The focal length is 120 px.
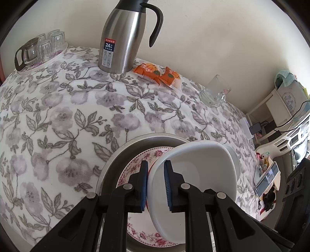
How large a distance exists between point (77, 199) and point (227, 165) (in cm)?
25.0

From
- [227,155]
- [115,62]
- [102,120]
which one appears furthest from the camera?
[115,62]

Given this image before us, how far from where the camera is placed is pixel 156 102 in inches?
13.03

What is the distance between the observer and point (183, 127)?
32.7 centimetres

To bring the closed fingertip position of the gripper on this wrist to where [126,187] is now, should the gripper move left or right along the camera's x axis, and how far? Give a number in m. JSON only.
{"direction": "left", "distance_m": 0.020}

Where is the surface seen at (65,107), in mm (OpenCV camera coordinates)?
(-217, -62, 225)

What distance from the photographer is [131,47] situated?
0.277m

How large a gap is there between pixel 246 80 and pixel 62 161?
796 mm

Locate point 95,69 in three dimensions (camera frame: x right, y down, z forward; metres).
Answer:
(-0.196, -0.209, 0.315)

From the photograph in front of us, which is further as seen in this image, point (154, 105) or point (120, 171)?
point (154, 105)

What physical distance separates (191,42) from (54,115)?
533 millimetres

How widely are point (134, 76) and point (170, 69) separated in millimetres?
133

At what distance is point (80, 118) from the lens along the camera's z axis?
0.233 m

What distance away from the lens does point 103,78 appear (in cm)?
30.9

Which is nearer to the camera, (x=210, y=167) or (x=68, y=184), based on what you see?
(x=210, y=167)

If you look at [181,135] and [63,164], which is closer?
[63,164]

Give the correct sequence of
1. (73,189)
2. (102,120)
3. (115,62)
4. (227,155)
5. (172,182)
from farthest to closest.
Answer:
(115,62) → (102,120) → (73,189) → (227,155) → (172,182)

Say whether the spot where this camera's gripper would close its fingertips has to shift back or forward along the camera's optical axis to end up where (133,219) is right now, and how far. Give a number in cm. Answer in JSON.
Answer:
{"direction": "forward", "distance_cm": 2.0}

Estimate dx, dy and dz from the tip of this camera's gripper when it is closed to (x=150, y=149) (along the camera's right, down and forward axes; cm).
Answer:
(-0.7, -0.8, 6.9)

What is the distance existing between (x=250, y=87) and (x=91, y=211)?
30.56 inches

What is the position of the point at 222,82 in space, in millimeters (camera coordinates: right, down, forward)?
(262, -195, 369)

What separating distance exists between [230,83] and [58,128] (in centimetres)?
72.0

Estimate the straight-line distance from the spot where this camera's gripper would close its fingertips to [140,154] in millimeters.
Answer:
64

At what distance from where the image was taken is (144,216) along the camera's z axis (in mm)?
163

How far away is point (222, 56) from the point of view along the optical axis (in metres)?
0.383

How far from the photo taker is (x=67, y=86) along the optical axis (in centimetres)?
24.9

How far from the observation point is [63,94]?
0.762ft
